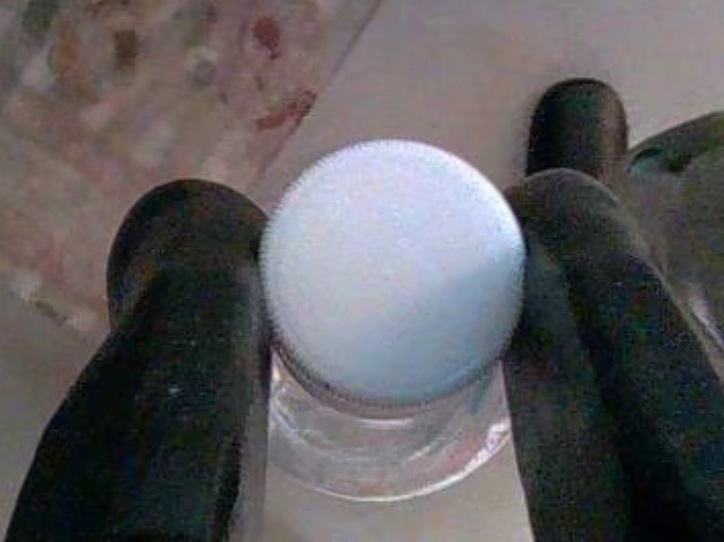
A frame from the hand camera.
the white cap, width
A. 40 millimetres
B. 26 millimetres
B
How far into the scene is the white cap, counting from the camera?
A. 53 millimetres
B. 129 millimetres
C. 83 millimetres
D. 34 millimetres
C
